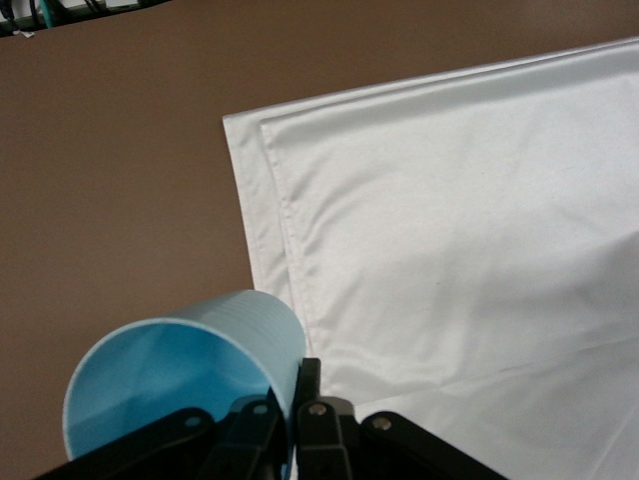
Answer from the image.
Query: Does the cup near <180, 370> appear deeper in the image than the point at <383, 35>? Write 1 for yes and 0 for no.
Result: 0
Query: How far is the point at <120, 377> from where the picture was taken?
Result: The camera depth at the point at <120, 377> is 146mm.
Query: What depth does the camera see the point at <365, 311> at?
Result: Relative to the camera, the point at <365, 311> sits at a depth of 462mm.
Query: Along the viewing direction, how far away is the point at <483, 165>?
Result: Measured from the camera, the point at <483, 165> is 460mm away.
Query: Estimate depth: the point at <513, 197>.
Result: The image puts the point at <513, 197> at a depth of 459mm.
Query: From this vantage point, how far off is the point at <618, 319>?
Result: Measured from the camera, the point at <618, 319> is 458mm away.
Query: Estimate depth: the point at <490, 129>.
Result: In this image, the depth of the point at <490, 129> is roughly 459mm.
